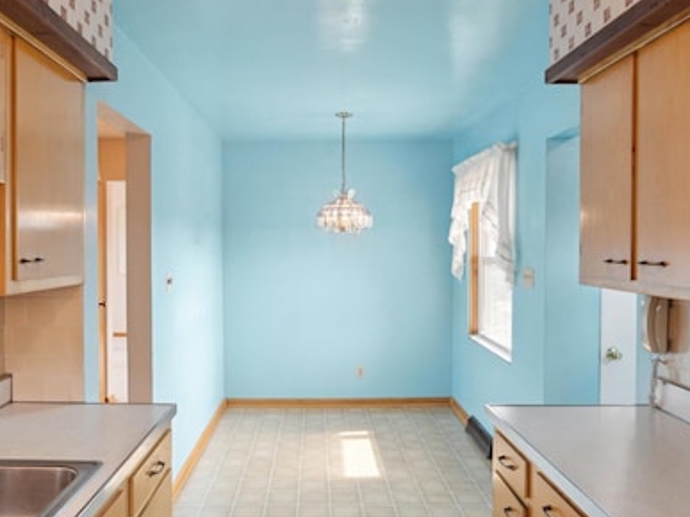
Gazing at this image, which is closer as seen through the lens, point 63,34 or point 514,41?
point 63,34

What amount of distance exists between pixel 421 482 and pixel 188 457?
1.58m

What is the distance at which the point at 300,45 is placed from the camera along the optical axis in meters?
3.08

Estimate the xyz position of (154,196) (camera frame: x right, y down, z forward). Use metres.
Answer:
(-1.08, -0.35, 3.32)

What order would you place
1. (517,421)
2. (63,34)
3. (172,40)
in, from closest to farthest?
(63,34) → (517,421) → (172,40)

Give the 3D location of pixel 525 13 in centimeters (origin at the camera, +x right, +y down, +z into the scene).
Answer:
(79, -108, 273)

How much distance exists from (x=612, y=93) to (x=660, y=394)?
3.53 ft

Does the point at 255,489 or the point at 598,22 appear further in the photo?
the point at 255,489

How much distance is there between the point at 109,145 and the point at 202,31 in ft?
7.88

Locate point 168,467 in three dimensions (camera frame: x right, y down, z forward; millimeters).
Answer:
(-655, 775, 2147)

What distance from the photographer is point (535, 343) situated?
3660mm

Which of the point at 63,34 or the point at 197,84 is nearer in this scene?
the point at 63,34

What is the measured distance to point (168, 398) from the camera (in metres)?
3.58

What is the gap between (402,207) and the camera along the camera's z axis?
19.0ft

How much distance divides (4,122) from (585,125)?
185cm

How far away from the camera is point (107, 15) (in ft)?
7.60

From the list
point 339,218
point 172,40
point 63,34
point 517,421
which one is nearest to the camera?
point 63,34

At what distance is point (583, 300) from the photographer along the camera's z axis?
3.54 metres

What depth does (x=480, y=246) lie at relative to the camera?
529cm

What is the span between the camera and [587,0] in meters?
2.10

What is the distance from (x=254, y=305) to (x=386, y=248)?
4.56 feet

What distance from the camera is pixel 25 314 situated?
2194mm

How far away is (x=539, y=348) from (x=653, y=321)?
4.85ft
